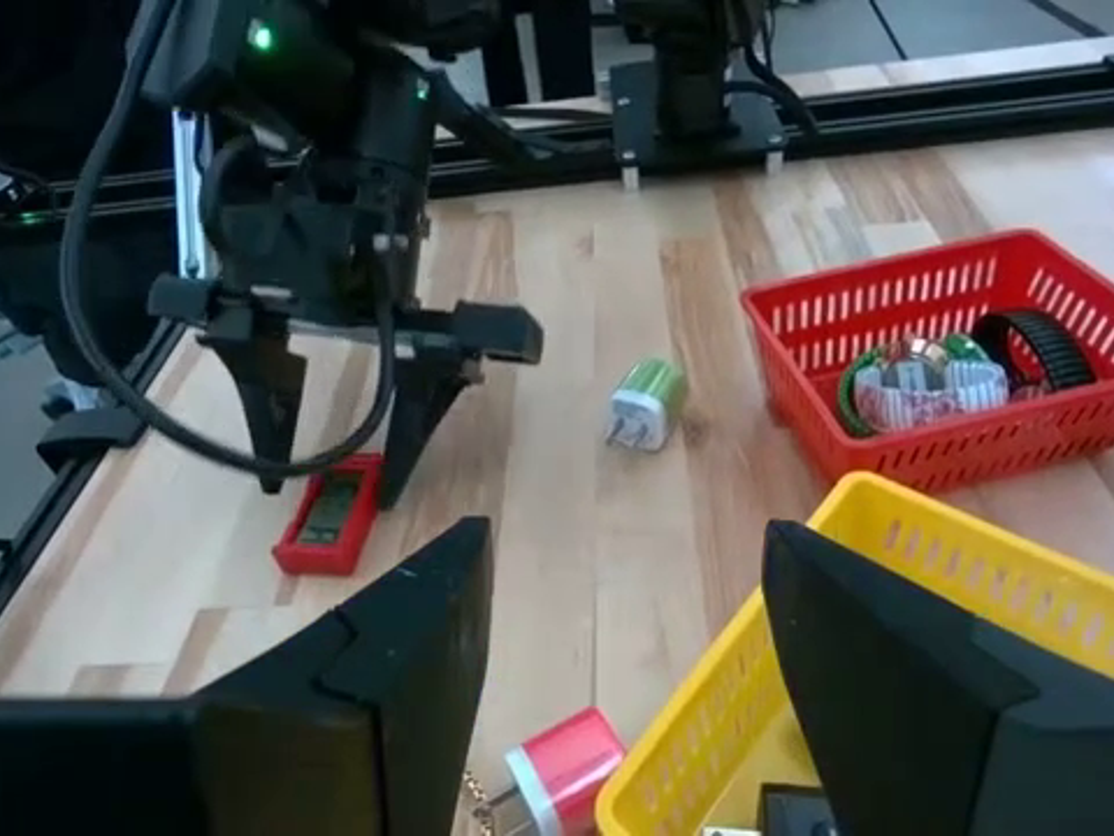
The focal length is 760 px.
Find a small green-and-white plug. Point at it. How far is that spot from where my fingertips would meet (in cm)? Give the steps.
Where the fingertips would meet: at (632, 552), depth: about 10.9 cm
Small green-and-white plug: at (641, 400), depth: about 35.3 cm
Forward = object depth - fingertip depth = 35.3 - 10.9 = 24.4 cm
Right of the fingertips: about 2.8 cm
Down from the fingertips: about -2.9 cm
Distance = sqrt(forward^2 + right^2 + down^2) = sqrt(24.4^2 + 2.8^2 + (-2.9)^2) = 24.7 cm
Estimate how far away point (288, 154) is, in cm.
32.1
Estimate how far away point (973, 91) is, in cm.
59.0
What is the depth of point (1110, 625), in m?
0.230
